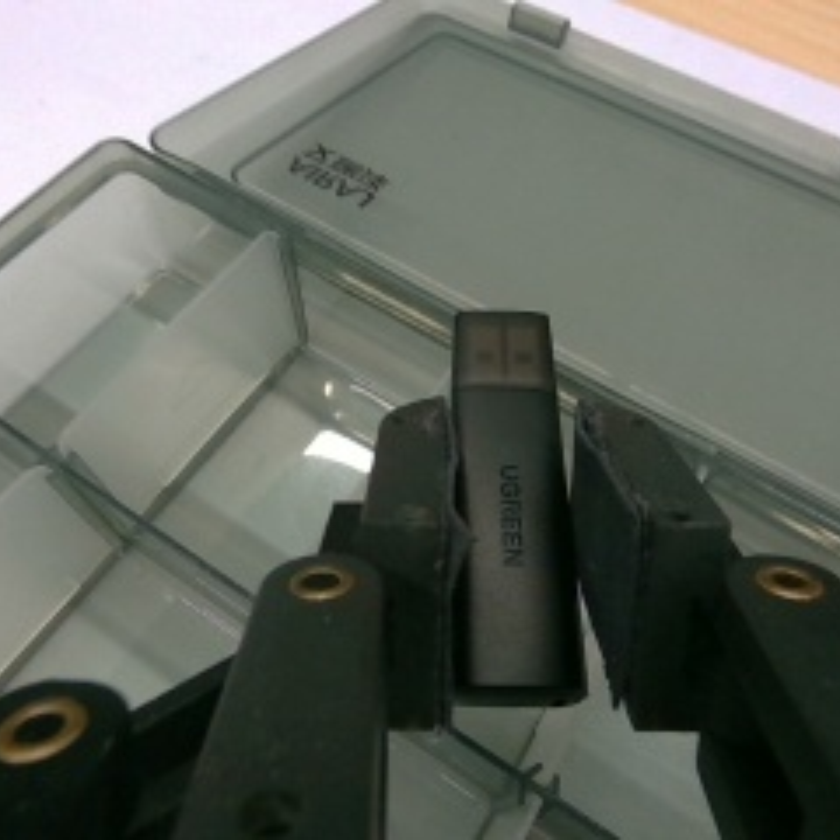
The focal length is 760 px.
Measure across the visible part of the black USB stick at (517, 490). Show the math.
Actual size ≈ 5.0 cm
Edge pixels: (515, 312), (520, 704)
Size in pixels = √((520 - 515)² + (704 - 312)²) = 392 px
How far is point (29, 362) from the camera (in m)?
0.18
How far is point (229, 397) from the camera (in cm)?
17.5
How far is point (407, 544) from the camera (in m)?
0.07
